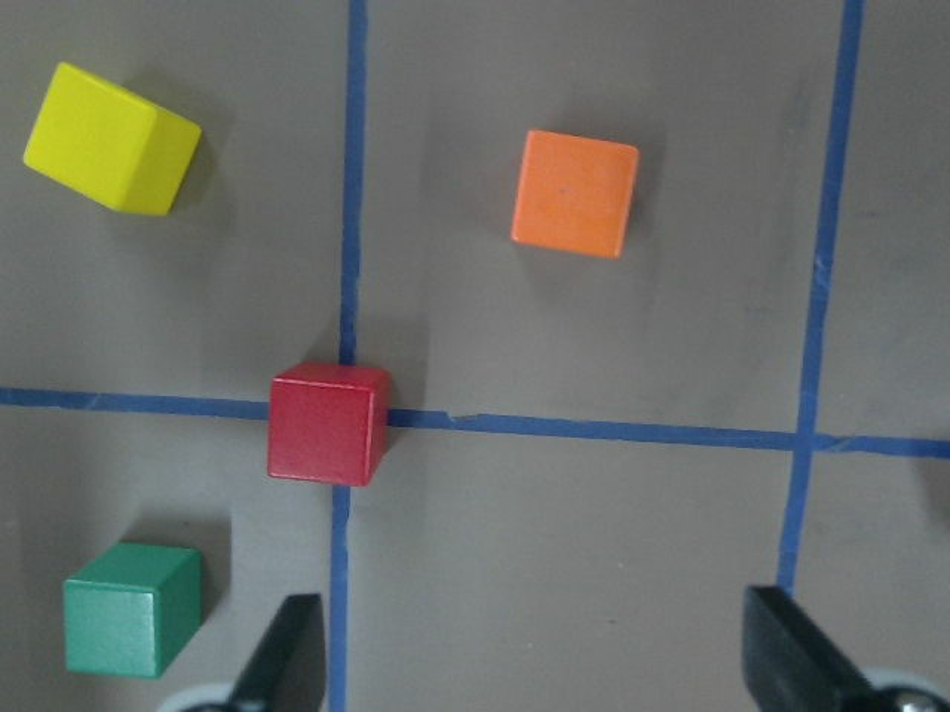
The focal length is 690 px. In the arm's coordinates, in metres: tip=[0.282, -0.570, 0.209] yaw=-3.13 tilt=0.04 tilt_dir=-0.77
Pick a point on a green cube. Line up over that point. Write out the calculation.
Green cube: pixel (134, 601)
Going straight down, the gripper lands at: (513, 431)
Gap right in the image ≈ -0.188 m
Gap up in the image ≈ -0.074 m
Image right, in the arm's axes = (cos(yaw), sin(yaw)) = (cos(-3.13), sin(-3.13)) = (-1.000, -0.012)
Image up, in the arm's axes = (-sin(yaw), cos(yaw)) = (0.012, -1.000)
Move = gap right × image right + gap up × image up = -0.188 × (-1.000, -0.012) + (-0.074) × (0.012, -1.000) = (0.187, 0.076) m
Target = tip + move = (0.282, -0.570) + (0.187, 0.076) = (0.469, -0.494) m
Length of the move = √(0.187² + 0.076²) = 0.202 m
Lined up to begin with (within 0.02 m)? 0.202 ≥ 0.02, so no
